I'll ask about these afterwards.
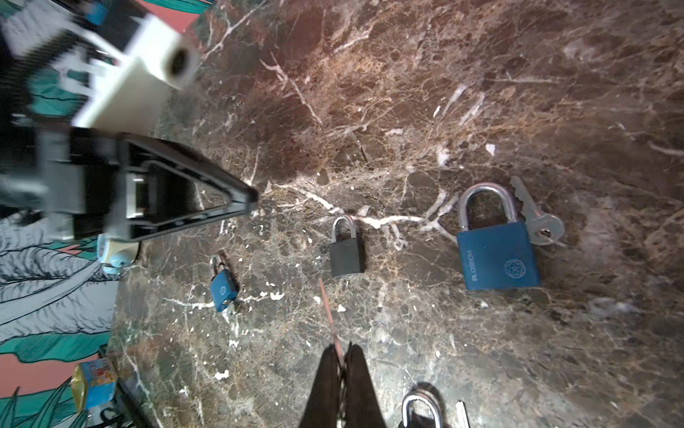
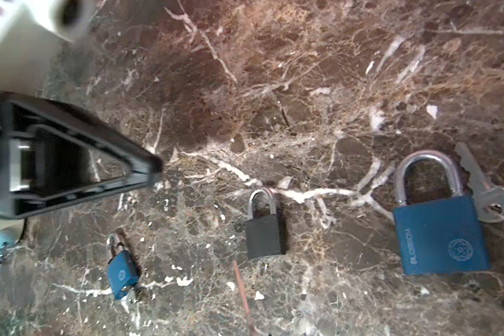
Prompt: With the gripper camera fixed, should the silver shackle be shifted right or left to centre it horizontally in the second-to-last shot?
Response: left

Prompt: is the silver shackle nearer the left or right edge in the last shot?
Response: right

